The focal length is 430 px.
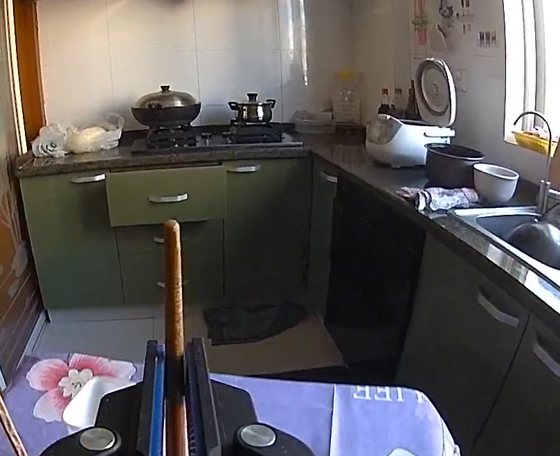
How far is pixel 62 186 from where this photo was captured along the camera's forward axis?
5.259 feet

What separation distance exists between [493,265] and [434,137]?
800mm

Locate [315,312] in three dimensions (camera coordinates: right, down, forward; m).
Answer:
(0.176, 0.393, 2.006)

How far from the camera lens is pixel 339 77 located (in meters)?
2.308

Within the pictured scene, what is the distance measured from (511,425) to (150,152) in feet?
5.268

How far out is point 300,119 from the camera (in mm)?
2304

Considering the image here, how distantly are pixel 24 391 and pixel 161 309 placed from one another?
1.506 meters

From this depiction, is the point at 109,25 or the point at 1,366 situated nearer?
the point at 1,366

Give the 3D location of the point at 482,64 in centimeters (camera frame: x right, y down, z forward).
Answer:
(82.9, -62.5, 145.7)

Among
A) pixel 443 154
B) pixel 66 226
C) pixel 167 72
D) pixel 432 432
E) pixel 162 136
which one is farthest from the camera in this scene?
pixel 167 72

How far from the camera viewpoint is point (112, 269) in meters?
1.802

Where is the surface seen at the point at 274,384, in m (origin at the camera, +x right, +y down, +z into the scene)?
(-0.001, 0.212, 0.561)

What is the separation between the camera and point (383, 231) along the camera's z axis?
127.3 cm

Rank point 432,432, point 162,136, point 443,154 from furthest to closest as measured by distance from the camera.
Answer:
1. point 162,136
2. point 443,154
3. point 432,432

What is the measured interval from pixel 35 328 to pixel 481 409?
1824 mm

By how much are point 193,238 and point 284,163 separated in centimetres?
51.0

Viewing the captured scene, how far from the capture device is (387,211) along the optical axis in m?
1.242

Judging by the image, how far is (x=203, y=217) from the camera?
67.21 inches

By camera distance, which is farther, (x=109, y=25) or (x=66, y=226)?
(x=109, y=25)

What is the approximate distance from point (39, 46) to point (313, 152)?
1510mm

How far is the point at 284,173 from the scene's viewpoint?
183.0cm

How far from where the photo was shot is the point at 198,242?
72.26 inches

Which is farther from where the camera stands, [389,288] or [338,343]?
[338,343]
